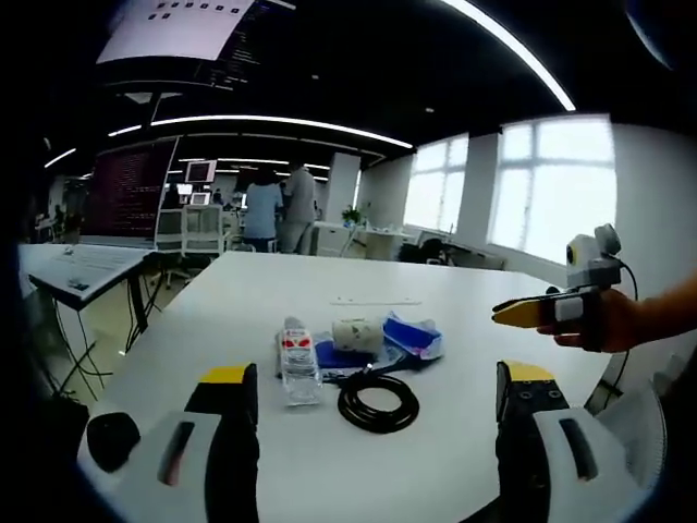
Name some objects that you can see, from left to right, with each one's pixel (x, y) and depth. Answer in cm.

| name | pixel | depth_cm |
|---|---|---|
| computer monitor | [196, 198] | 259.3 |
| computer monitor | [198, 171] | 247.0 |
| white office chair | [203, 228] | 198.6 |
| clear plastic bottle | [302, 379] | 28.9 |
| blue plastic package | [328, 356] | 37.5 |
| coiled black cable | [351, 408] | 26.6 |
| green potted plant | [351, 216] | 386.6 |
| white paper roll | [356, 335] | 37.1 |
| blue plastic package | [422, 340] | 41.9 |

